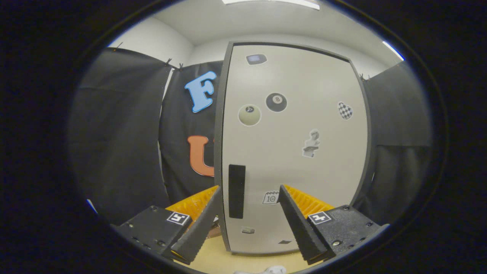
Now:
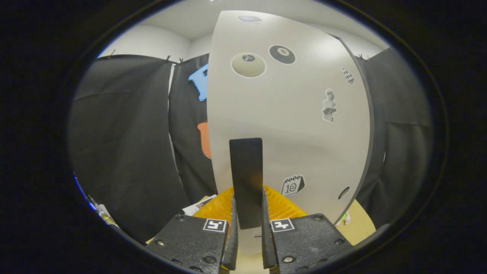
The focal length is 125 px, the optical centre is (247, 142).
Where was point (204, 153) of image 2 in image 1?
[192, 167]
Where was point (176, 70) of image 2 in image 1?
[174, 75]
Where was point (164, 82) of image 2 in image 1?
[161, 87]
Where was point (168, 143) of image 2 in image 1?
[156, 151]
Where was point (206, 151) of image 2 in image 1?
[195, 166]
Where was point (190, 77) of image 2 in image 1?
[187, 86]
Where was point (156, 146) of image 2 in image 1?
[144, 152]
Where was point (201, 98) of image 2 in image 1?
[195, 110]
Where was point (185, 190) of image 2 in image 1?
[170, 200]
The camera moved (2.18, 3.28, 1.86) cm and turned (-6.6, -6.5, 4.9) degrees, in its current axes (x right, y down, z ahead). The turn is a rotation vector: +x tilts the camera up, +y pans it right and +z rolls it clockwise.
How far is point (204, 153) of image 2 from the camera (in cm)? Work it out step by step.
In image 1: (192, 167)
Lens distortion: too large to triangulate
Estimated depth ≈ 93.1 cm
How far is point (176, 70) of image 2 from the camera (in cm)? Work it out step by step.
In image 1: (174, 75)
Lens distortion: too large to triangulate
Estimated depth ≈ 88.9 cm
